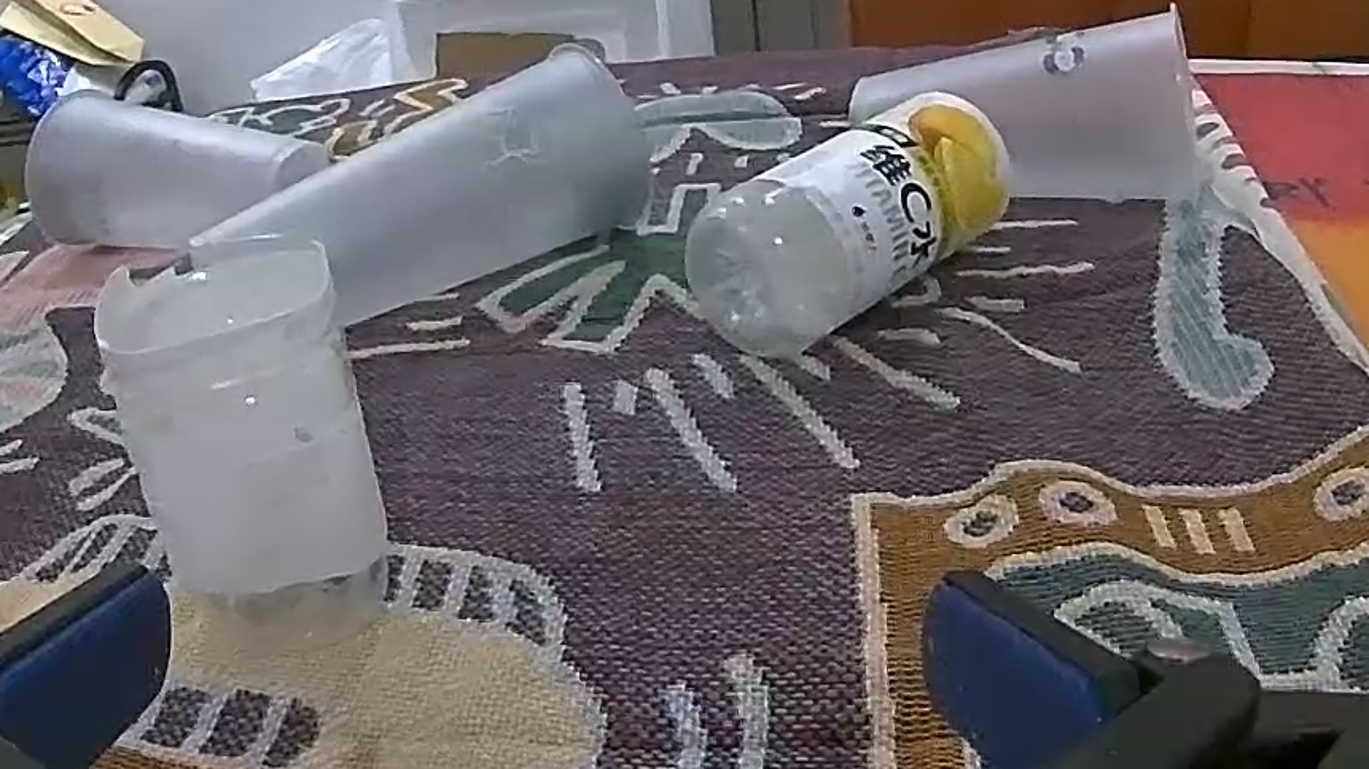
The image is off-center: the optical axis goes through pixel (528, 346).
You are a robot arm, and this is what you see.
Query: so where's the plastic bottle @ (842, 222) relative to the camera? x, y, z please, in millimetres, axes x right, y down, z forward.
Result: (104, -24, 392)
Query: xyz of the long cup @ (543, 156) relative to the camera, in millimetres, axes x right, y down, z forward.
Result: (3, -55, 479)
